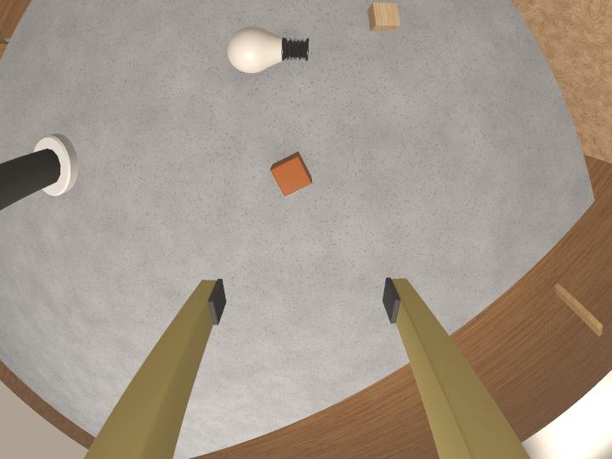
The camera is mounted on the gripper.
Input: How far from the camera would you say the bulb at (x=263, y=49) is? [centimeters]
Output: I'd say 23.9 cm.
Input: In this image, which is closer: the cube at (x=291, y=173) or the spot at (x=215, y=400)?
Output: The cube at (x=291, y=173) sits closer.
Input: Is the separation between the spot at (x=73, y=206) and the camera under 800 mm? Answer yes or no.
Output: yes
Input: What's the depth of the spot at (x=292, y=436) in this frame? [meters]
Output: Around 1.787 m.
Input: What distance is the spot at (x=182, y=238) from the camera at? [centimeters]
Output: Somewhere near 36.5 cm.
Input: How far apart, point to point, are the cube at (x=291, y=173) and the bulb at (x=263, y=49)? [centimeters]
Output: Estimated: 13.0 cm.
